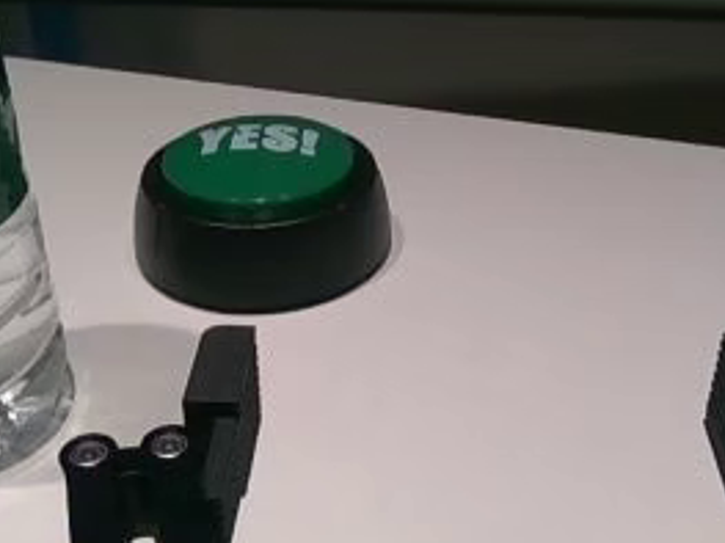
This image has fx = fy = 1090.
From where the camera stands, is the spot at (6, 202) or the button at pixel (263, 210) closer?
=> That's the spot at (6, 202).
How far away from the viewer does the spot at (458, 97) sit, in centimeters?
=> Roughly 95.7 centimetres.
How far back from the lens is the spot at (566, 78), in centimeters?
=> Its depth is about 92.4 centimetres.
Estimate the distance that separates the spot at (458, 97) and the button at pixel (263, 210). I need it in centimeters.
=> Just about 62.7 centimetres.
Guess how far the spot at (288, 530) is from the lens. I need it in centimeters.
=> Estimated at 28.1 centimetres.
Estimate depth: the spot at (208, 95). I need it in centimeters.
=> 54.1 centimetres or so.
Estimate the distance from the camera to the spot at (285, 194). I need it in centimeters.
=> Maybe 35.9 centimetres.
